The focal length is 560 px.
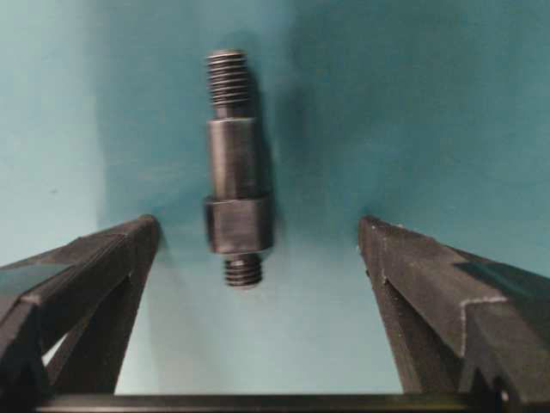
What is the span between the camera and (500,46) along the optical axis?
0.503 feet

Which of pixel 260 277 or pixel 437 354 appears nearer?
pixel 437 354

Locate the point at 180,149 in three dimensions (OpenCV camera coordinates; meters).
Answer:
(-0.026, -0.019, 0.160)

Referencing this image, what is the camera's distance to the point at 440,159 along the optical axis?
0.161 m

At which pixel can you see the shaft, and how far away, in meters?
(236, 164), 0.150 meters

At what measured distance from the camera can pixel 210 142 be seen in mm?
151

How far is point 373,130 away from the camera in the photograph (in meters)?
0.159

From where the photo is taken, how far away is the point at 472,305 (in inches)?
3.61

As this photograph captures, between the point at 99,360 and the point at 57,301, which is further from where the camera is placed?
the point at 99,360

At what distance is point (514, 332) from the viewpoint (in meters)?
0.081

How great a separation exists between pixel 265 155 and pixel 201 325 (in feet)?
0.187

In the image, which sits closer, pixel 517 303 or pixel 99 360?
pixel 517 303

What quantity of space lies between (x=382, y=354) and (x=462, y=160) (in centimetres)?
6.5

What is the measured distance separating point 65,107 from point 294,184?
0.068m

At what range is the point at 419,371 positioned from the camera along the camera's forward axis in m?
0.121

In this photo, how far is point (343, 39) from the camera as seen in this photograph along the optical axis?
0.153m

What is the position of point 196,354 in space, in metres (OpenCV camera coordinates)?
(-0.024, 0.044, 0.176)

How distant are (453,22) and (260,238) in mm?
79
